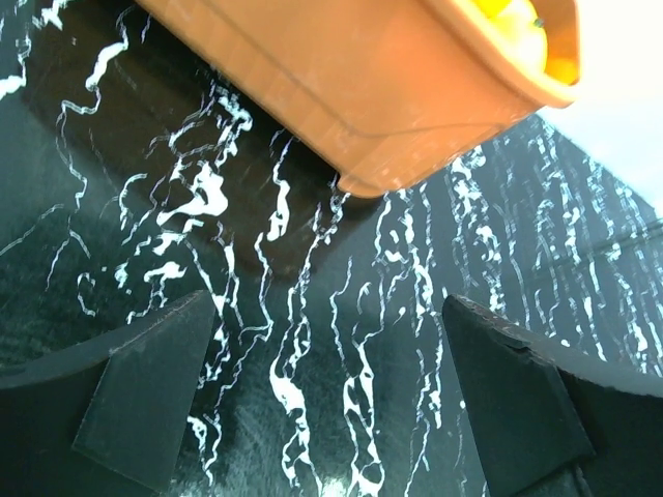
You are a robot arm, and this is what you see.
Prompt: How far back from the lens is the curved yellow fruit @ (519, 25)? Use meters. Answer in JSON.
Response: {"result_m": 0.263}

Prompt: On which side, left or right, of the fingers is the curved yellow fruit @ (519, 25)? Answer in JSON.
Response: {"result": "right"}

